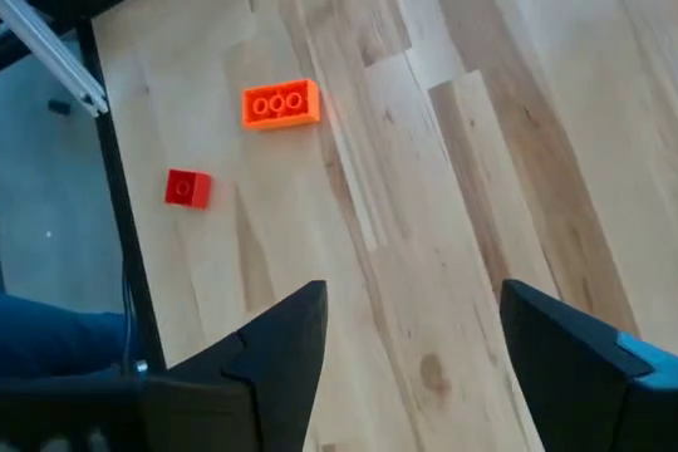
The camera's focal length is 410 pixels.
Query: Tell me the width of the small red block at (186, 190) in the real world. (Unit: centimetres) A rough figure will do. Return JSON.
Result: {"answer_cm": 4}
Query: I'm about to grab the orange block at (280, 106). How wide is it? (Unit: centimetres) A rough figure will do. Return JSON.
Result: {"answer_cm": 4}
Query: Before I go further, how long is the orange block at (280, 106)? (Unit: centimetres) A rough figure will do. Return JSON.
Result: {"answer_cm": 7}
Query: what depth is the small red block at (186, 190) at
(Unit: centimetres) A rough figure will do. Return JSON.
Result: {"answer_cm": 37}
